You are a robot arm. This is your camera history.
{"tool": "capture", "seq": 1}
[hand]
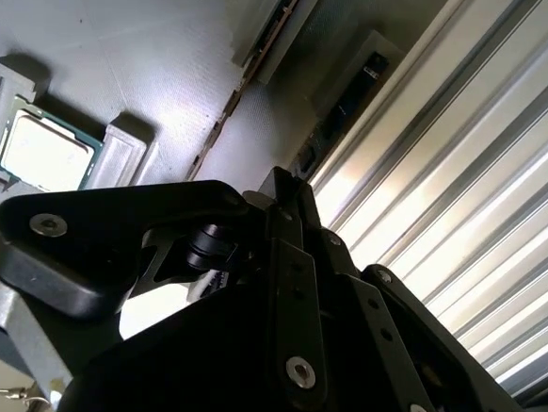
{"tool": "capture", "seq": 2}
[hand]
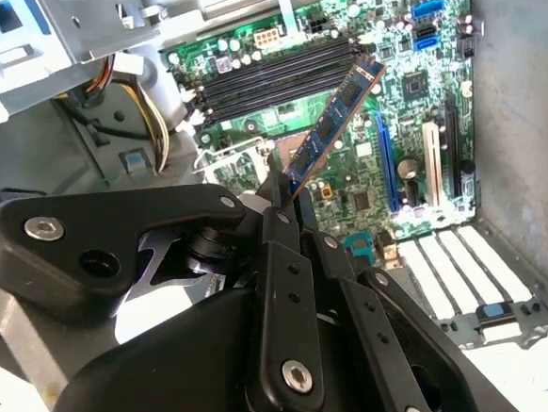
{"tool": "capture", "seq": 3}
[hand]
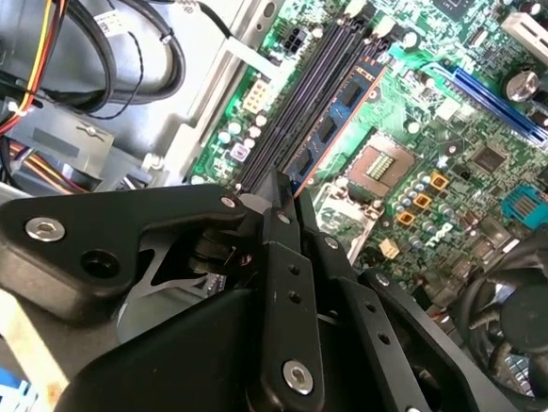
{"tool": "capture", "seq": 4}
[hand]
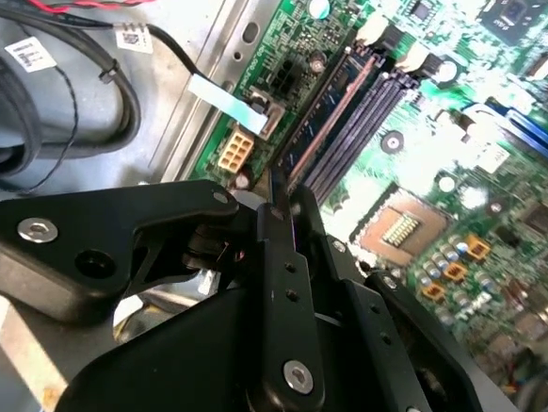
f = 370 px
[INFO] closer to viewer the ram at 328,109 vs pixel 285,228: pixel 285,228
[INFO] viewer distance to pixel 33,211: 6.9 cm
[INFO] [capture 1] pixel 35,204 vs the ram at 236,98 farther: the ram at 236,98
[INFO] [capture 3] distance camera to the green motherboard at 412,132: 26.2 cm
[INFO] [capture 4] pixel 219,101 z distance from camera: 15.8 cm
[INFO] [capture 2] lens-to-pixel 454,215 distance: 38.8 cm
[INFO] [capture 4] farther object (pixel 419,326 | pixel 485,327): pixel 485,327
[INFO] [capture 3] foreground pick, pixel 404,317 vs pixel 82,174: pixel 404,317
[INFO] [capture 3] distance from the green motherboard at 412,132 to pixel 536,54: 8.6 cm
